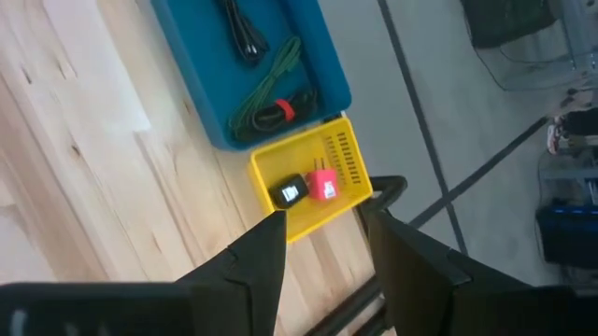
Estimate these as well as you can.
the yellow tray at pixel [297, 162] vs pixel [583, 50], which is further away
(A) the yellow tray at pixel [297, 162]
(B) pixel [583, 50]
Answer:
(B) pixel [583, 50]
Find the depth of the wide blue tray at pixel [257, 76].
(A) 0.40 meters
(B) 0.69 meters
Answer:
(A) 0.40 meters
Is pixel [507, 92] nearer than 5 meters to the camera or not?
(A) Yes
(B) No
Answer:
(A) Yes
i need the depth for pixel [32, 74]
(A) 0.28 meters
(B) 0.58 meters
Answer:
(A) 0.28 meters
